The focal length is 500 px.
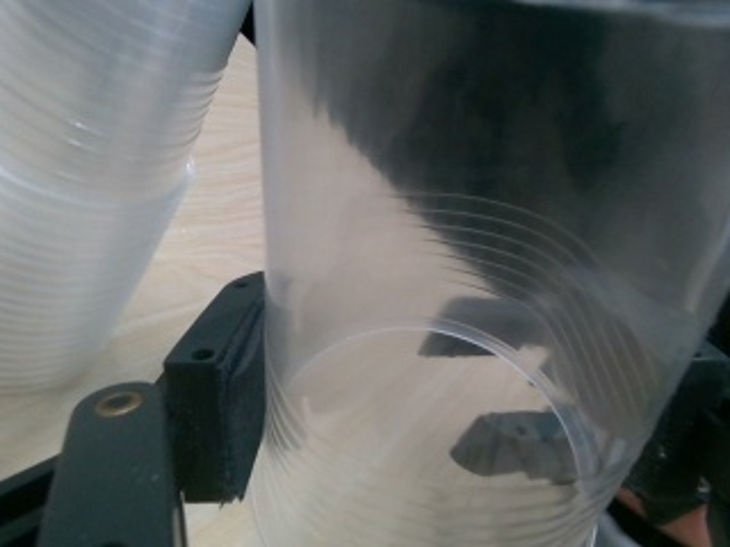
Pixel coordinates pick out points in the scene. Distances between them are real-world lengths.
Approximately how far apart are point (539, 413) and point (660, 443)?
0.025 metres

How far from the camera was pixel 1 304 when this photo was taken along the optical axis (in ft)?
0.488

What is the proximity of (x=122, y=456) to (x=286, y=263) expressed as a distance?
0.106 ft

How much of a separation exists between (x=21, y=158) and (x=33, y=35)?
0.099ft

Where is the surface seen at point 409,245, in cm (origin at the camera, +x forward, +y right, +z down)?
(6.2, 0.6, -0.4)

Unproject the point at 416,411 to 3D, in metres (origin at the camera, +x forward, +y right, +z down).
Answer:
(0.071, 0.007, 0.020)

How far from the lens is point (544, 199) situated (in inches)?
2.16

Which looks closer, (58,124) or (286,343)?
(286,343)

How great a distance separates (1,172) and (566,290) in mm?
138

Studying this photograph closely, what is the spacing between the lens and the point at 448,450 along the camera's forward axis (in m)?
0.072

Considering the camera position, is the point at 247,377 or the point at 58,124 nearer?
the point at 247,377

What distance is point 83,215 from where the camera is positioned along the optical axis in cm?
13.6

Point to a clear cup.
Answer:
[427,343]

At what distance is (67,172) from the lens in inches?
5.03

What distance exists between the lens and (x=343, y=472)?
0.079 m

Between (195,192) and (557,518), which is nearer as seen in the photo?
(557,518)

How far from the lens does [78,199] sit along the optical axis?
0.437ft

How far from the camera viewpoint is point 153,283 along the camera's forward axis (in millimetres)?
250
